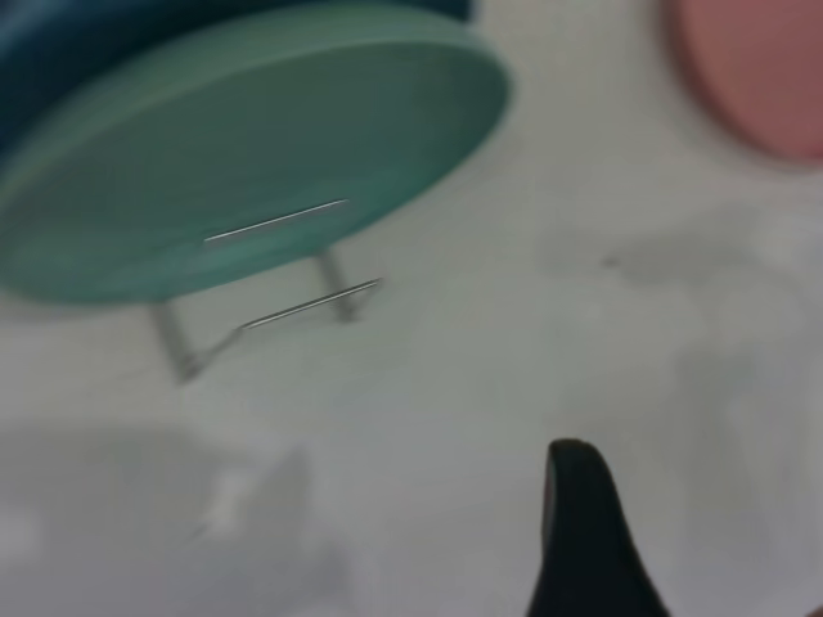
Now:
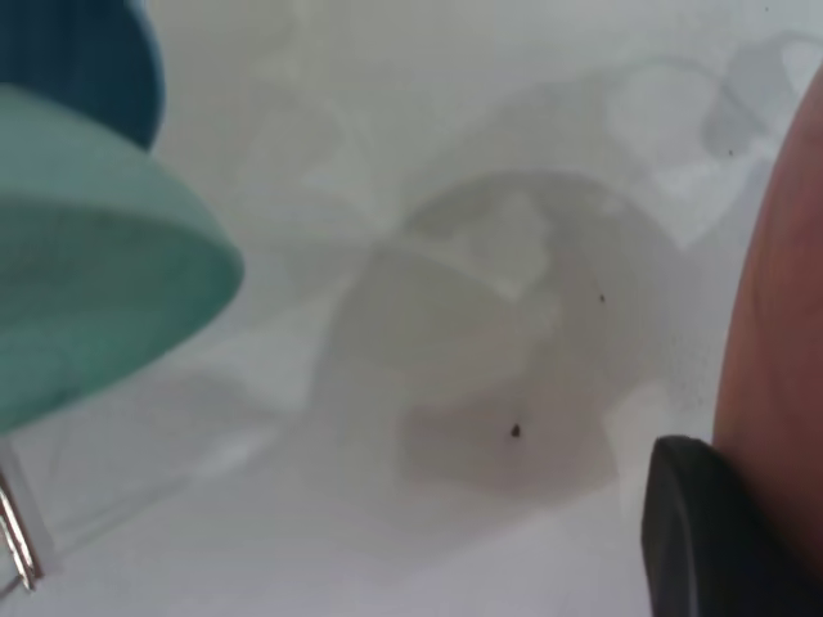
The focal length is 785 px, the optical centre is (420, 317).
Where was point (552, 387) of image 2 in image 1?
[639, 244]
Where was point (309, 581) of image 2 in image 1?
[499, 349]
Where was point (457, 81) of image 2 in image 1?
[571, 52]
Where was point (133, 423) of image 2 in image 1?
[400, 255]
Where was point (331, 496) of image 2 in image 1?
[508, 302]
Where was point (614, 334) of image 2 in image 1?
[679, 212]
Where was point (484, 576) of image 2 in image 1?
[601, 355]
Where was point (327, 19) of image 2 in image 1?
[491, 18]
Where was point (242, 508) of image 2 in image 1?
[460, 305]
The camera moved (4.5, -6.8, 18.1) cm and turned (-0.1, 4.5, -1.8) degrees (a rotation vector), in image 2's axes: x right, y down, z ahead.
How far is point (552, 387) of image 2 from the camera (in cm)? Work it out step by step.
Same point in image 1: (639, 244)
Lens distortion: small
With the camera's turn undone = (639, 244) rotated by (0.1, -4.5, 1.8) degrees = (576, 250)
Shift in y = 250 − 387 = -137 px
Pixels from centre = 250 − 317 = -67 px
Depth = (focal length × move down − pixels from centre × move ahead) ÷ shift = (785 × (-6.8) − (-67) × 18.1) ÷ (-137) = (-5338 − (-1212.7)) ÷ (-137) = -4125.3 ÷ (-137) = 30.1 cm
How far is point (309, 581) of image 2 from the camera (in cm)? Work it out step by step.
Same point in image 1: (499, 349)
Lens distortion: small
With the camera's turn undone = (499, 349) rotated by (0.1, -4.5, 1.8) degrees = (436, 349)
Shift in y = 349 − 581 = -232 px
Pixels from centre = 349 − 317 = 32 px
Depth = (focal length × move down − pixels from centre × move ahead) ÷ shift = (785 × (-6.8) − 32 × 18.1) ÷ (-232) = (-5338 − 579.2) ÷ (-232) = -5917.2 ÷ (-232) = 25.5 cm
